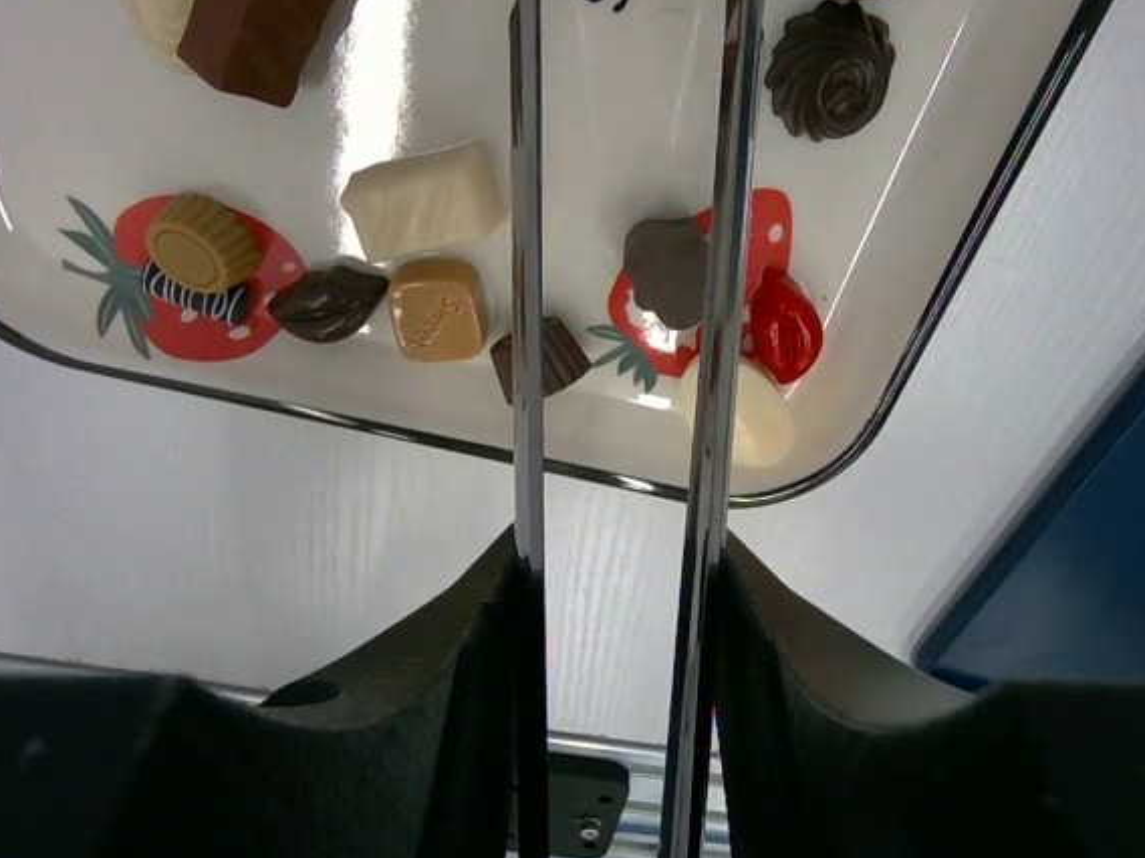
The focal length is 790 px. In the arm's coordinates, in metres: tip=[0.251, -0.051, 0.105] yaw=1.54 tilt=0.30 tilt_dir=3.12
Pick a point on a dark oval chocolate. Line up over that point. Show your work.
Dark oval chocolate: at (325, 307)
Going straight down, the gripper lands at: (620, 338)
Offset right in the image ≈ -0.078 m
Offset up in the image ≈ 0.014 m
Image right, in the arm's axes = (cos(yaw), sin(yaw)) = (cos(1.54), sin(1.54)) = (0.031, 1.000)
Image up, in the arm's axes = (-sin(yaw), cos(yaw)) = (-1.000, 0.031)
Move = offset right × image right + offset up × image up = -0.078 × (0.031, 1.000) + 0.014 × (-1.000, 0.031) = (-0.016, -0.078) m
Target = tip + move = (0.251, -0.051) + (-0.016, -0.078) = (0.235, -0.129) m
Distance to move = √((-0.016)² + (-0.078)²) = 0.080 m
Lined up to begin with (within 0.02 m)? 0.080 ≥ 0.02, so no
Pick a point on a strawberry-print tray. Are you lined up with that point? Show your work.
Strawberry-print tray: at (877, 216)
Going straight down, the gripper lands at: (620, 338)
Offset right in the image ≈ 0.067 m
Offset up in the image ≈ 0.036 m
Image right, in the arm's axes = (cos(yaw), sin(yaw)) = (cos(1.54), sin(1.54)) = (0.031, 1.000)
Image up, in the arm's axes = (-sin(yaw), cos(yaw)) = (-1.000, 0.031)
Move = offset right × image right + offset up × image up = 0.067 × (0.031, 1.000) + 0.036 × (-1.000, 0.031) = (-0.034, 0.068) m
Target = tip + move = (0.251, -0.051) + (-0.034, 0.068) = (0.217, 0.017) m
Distance to move = √((-0.034)² + 0.068²) = 0.076 m
Lined up (within 0.02 m)? 0.076 ≥ 0.02, so no
